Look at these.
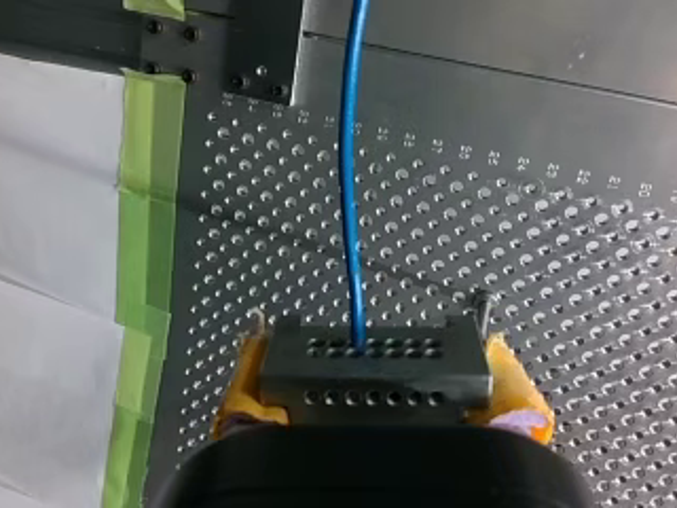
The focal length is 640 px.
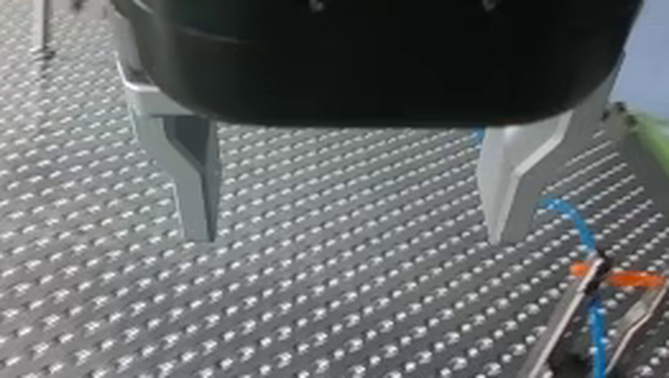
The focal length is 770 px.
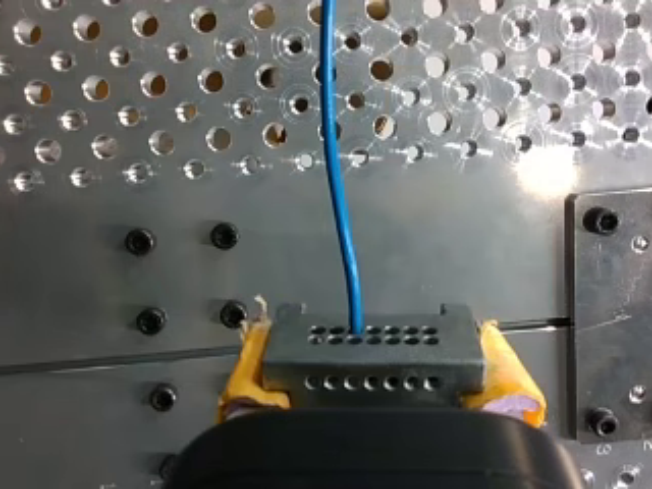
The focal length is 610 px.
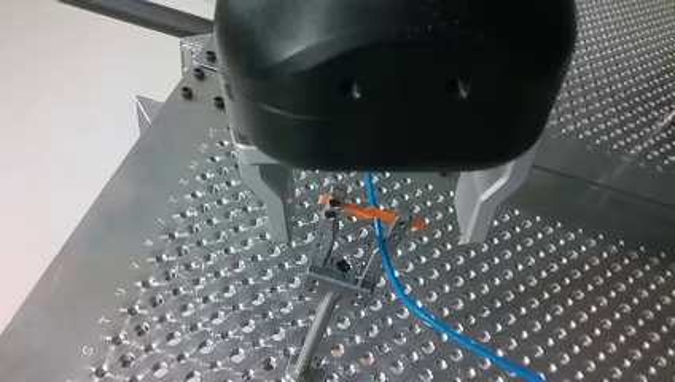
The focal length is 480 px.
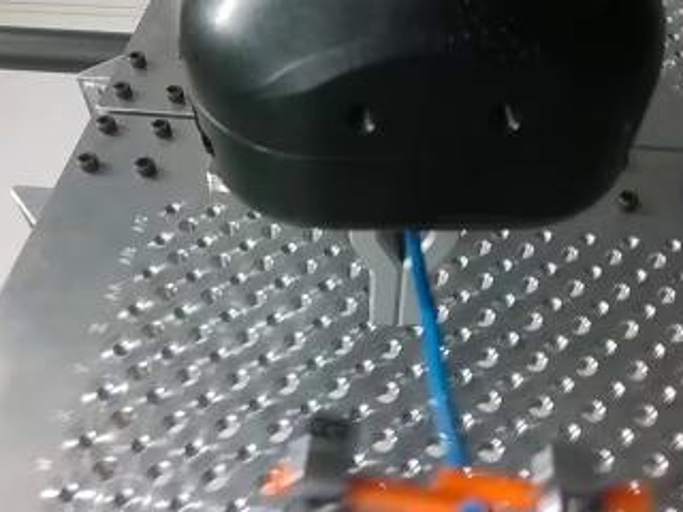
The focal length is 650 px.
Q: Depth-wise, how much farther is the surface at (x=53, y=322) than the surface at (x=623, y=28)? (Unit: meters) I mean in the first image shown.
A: Around 0.196 metres.
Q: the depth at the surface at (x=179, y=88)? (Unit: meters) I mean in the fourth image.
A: Around 0.435 metres.
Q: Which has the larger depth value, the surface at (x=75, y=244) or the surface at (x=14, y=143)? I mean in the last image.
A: The surface at (x=14, y=143).
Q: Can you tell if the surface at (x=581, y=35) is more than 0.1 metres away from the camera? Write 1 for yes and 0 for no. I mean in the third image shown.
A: 1
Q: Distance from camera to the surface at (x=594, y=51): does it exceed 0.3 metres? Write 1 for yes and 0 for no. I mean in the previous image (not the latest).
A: 1
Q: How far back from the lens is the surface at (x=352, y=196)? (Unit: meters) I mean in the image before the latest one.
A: Around 0.399 metres.
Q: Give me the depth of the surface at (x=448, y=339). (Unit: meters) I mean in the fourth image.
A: Around 0.337 metres.
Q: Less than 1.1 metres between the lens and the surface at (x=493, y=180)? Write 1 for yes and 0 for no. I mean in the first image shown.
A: 1
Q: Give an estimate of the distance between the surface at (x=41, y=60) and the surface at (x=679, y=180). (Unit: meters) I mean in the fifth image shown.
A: Around 0.418 metres.
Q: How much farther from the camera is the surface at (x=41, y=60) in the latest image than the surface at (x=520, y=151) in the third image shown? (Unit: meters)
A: 0.241 metres.
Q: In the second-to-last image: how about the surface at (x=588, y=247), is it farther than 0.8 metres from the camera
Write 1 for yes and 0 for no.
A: 0
